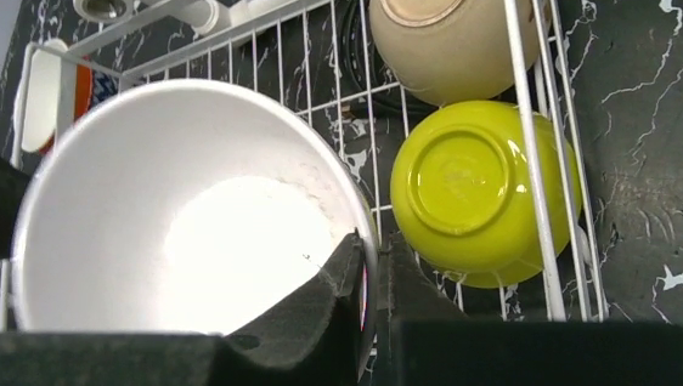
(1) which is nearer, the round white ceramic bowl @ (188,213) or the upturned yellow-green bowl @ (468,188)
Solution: The round white ceramic bowl, it seems.
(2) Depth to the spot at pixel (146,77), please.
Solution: That's 0.549 m.
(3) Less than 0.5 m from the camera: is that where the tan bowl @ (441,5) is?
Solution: Yes
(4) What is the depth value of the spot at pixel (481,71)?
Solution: Depth: 0.294 m.
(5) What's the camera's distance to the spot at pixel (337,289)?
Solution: Close to 0.098 m.
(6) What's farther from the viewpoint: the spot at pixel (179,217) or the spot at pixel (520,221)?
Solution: The spot at pixel (520,221) is more distant.
